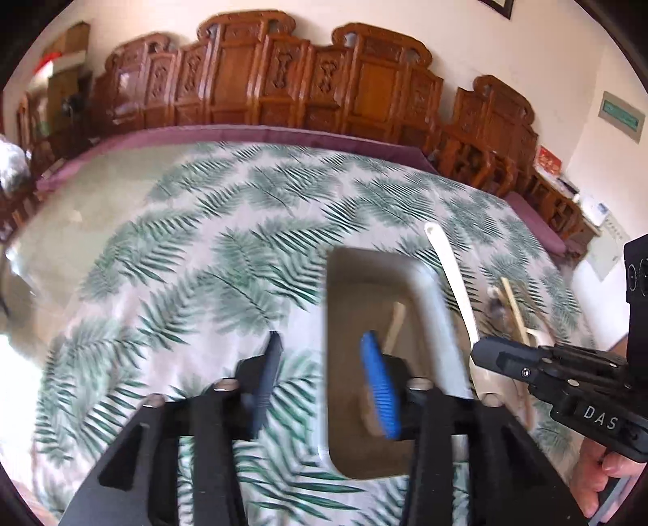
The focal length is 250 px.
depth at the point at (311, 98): 98 cm.
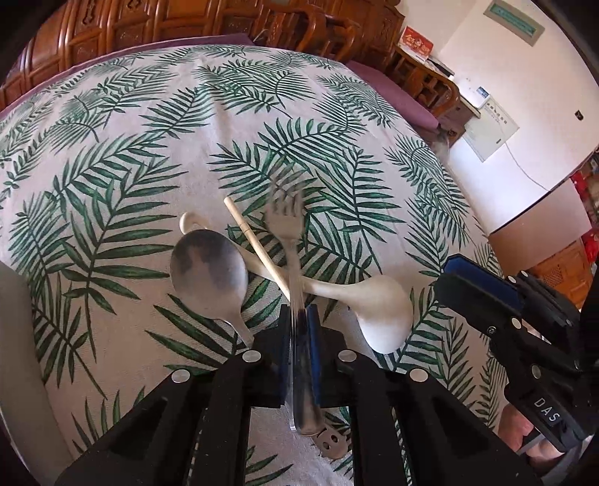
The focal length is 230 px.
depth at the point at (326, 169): 20 cm.
